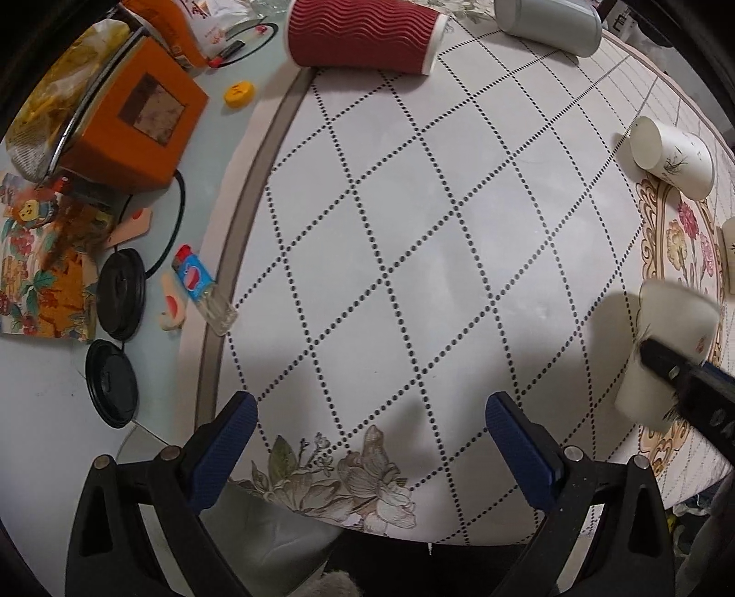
Prompt: Report the depth value at the spot at pixel column 285, row 139. Give it in centimeters.
Response: 18.4 cm, roughly.

Prompt: Give me the depth of the spot at pixel column 531, row 211. Give it in centimeters.
Response: The depth is 16.1 cm.

Prompt: Calculate the distance from the spot at pixel column 381, row 265 to the spot at pixel column 237, row 224. Give it in centimeters.
Response: Around 11.2 cm, point to point.

Prompt: Taking depth into account, what's the distance between the spot at pixel column 531, row 211 and the spot at pixel column 497, row 485 (centimeters)?
Response: It comes to 19.1 cm.

Prompt: please estimate depth for the spot at pixel column 183, row 332
Give it in centimeters.
Response: The depth is 18.9 cm.

Prompt: Please determine whether the spot at pixel column 497, row 485 is closer to the camera than the spot at pixel column 237, row 224.
Response: Yes.

Prompt: Estimate depth: the spot at pixel column 381, row 265. Give it in centimeters.
Response: It's about 17.1 cm away.

Prompt: I want to know how far the spot at pixel column 370, row 472 is from the camera. Give it in centimeters.
Response: Looks like 16.7 cm.

